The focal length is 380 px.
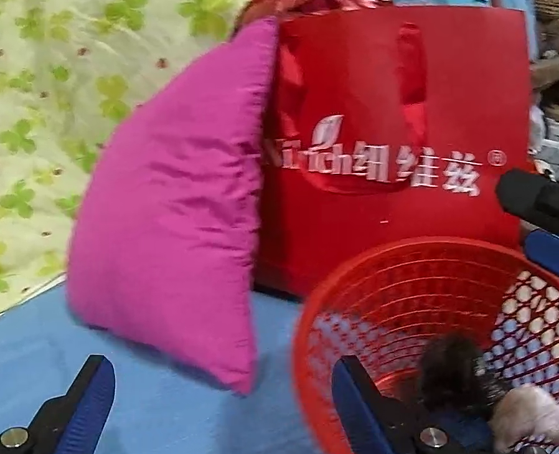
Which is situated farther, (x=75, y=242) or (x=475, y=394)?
(x=75, y=242)

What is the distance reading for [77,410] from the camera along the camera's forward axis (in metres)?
0.077

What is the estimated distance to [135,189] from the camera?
39.5cm

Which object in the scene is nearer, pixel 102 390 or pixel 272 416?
pixel 102 390

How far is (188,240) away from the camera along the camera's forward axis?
1.172 ft

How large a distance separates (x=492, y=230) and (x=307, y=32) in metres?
0.266

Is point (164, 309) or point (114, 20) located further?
point (114, 20)

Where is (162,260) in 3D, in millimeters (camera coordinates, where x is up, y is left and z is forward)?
(-32, 114, 361)

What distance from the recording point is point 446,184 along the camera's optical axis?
32.7 centimetres

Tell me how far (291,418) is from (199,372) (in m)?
0.121

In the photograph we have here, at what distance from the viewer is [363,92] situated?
0.345 metres

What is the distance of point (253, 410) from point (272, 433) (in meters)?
0.035

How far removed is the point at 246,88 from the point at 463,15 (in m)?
0.223

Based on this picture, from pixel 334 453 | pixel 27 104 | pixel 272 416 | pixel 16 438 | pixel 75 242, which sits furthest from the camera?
pixel 27 104

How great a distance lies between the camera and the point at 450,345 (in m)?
0.286

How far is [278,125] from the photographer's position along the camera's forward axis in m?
0.405

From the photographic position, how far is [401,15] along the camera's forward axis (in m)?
0.298

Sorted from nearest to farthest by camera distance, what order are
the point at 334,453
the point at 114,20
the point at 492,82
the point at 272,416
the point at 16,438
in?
the point at 16,438 → the point at 334,453 → the point at 492,82 → the point at 272,416 → the point at 114,20

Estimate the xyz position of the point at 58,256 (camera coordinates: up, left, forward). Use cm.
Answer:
(-6.0, 48.7, 74.8)

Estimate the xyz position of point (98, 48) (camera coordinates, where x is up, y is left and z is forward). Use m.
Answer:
(0.364, 0.340, 0.638)

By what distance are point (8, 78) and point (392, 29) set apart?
2.970 feet

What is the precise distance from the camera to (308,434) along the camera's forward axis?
30.8 cm

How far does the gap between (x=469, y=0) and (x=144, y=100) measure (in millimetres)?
628
